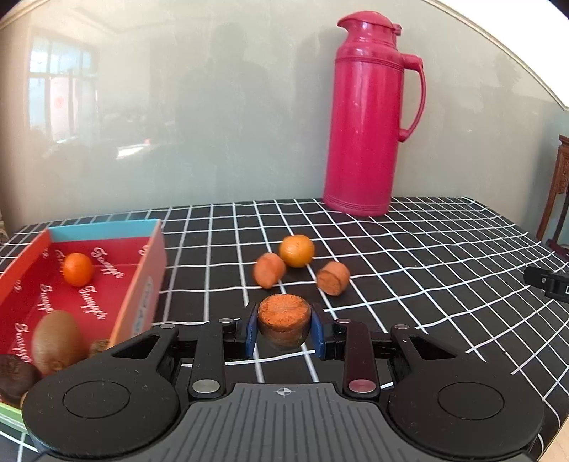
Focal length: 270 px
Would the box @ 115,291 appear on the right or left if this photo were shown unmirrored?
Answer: Left
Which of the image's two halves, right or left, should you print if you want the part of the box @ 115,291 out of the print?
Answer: Right
